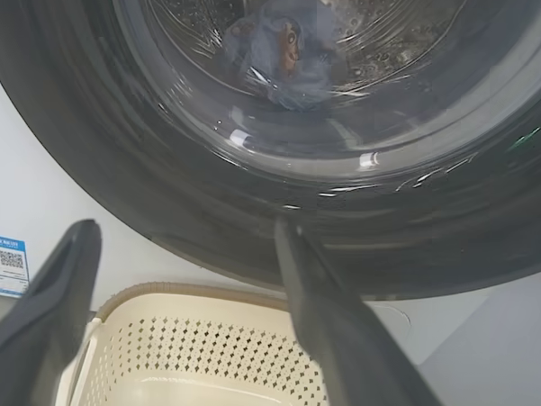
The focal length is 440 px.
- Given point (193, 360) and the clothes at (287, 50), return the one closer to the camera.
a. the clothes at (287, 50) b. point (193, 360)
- a
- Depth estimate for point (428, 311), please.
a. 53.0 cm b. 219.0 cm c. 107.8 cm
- a
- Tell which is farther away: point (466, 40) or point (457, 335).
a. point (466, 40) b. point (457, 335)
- b
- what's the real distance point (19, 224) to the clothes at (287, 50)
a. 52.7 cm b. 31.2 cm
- b
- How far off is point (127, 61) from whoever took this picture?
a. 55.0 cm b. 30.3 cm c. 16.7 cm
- b
